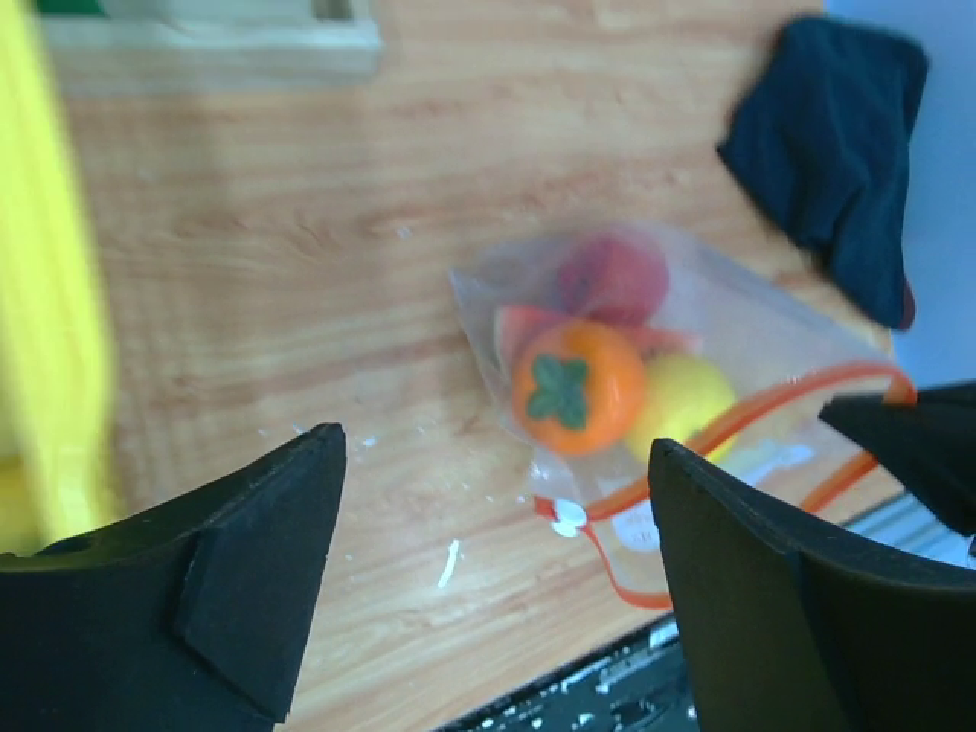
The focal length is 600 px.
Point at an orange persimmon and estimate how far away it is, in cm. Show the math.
Pixel: (577, 377)
Opposite edges: (578, 319), (578, 455)
Size in pixels = 455 − 319 = 136 px
Actual size ≈ 8.7 cm
Distance from the camera = focal length × actual size / size in pixels = 600 × 8.7 / 136 = 38.4 cm
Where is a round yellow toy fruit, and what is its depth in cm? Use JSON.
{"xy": [687, 389], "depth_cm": 36.9}
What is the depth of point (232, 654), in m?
0.090
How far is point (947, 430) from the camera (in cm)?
24.5
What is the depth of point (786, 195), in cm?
55.3
